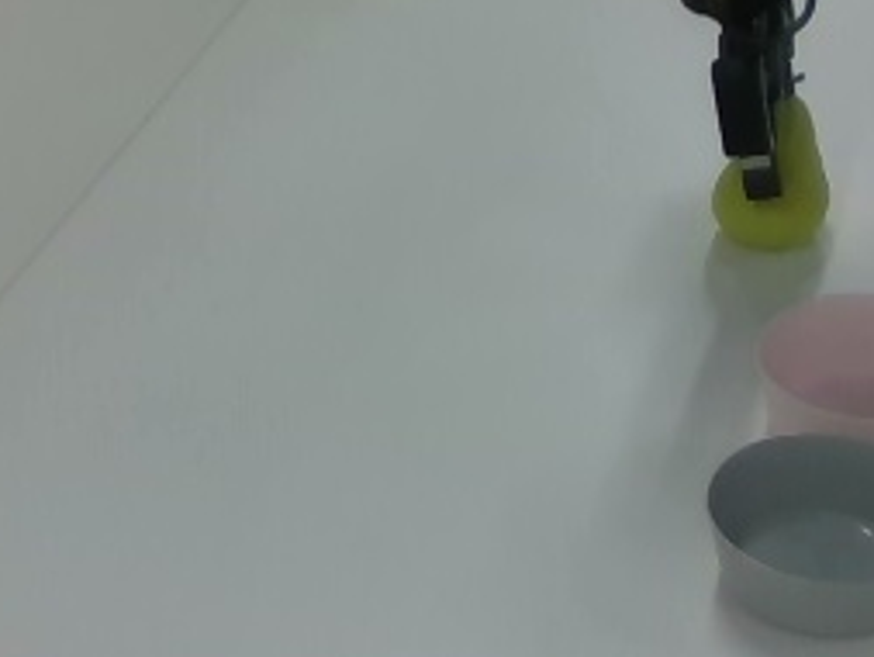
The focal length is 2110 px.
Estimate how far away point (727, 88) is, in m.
1.186
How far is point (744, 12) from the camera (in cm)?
118.9
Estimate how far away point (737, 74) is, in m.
1.180
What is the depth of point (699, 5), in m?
1.201
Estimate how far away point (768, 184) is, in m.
1.233
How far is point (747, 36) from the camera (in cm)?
119.7
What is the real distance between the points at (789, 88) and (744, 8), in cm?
12.8
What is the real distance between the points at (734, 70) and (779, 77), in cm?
4.7
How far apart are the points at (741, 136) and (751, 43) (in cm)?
5.3
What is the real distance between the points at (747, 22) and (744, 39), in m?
0.011
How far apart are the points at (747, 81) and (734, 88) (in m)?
0.009
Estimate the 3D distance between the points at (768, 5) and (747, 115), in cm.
6.3
